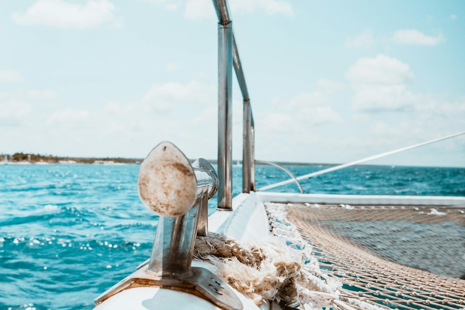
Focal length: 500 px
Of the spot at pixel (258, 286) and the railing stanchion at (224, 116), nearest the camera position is the spot at pixel (258, 286).
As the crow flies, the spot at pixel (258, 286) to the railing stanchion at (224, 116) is 88 cm.
